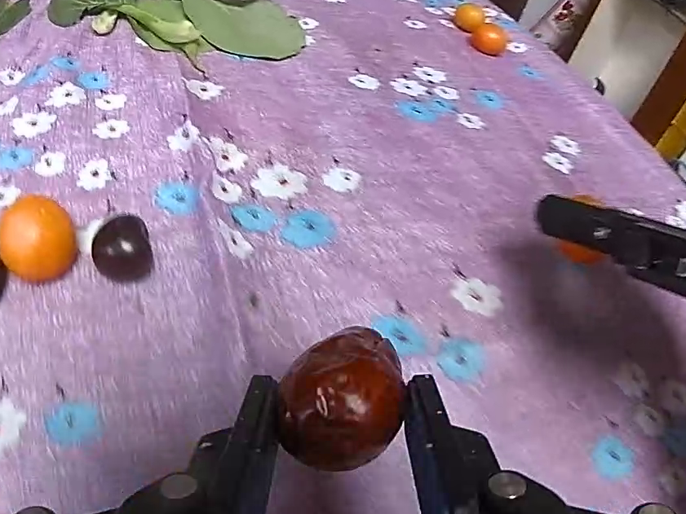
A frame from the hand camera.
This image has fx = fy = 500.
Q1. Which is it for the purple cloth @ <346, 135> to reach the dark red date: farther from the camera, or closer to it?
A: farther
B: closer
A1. B

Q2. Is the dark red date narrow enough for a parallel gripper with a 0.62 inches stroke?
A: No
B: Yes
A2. A

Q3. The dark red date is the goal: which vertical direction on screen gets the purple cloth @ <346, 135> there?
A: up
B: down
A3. B

